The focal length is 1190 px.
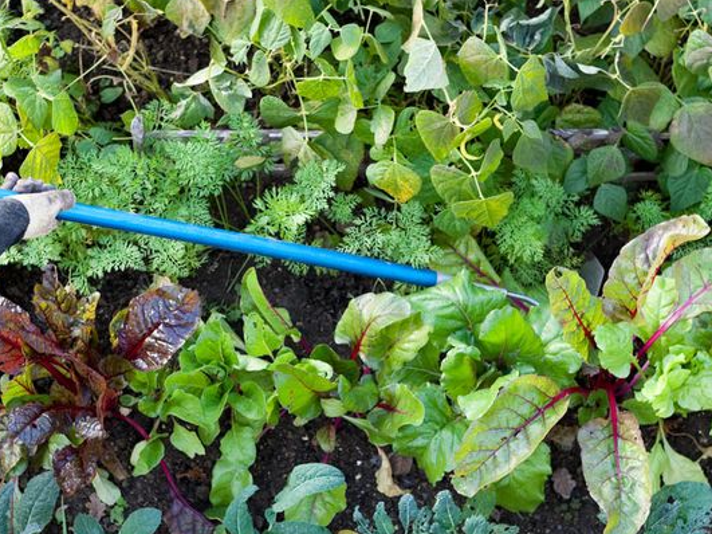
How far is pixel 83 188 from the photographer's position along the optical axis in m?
3.03

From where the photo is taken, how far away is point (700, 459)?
124 inches

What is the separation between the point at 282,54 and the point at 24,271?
89 centimetres

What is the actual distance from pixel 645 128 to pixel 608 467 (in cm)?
88

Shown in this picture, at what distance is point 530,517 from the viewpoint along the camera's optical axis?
122 inches

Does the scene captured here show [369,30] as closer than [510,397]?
No

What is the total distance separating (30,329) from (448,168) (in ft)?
3.49

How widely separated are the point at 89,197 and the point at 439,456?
1.10 m

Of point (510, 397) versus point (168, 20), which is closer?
point (510, 397)

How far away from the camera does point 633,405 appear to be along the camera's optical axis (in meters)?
2.97

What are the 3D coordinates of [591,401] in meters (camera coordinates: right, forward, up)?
(0.59, 3.01, -0.34)

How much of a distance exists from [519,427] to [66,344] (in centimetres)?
110

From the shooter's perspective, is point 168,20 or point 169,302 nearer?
point 169,302

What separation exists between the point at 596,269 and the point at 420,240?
0.48 meters

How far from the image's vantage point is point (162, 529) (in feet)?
9.95

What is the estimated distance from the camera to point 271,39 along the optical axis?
295cm

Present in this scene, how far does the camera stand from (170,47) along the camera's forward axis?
3305 mm

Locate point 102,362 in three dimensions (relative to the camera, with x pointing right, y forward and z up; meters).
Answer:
(-0.62, 2.89, -0.24)

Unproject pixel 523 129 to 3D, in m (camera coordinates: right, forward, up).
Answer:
(0.40, 2.93, 0.33)

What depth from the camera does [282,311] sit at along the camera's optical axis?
3.03 meters

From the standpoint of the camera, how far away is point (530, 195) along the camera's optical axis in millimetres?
3096
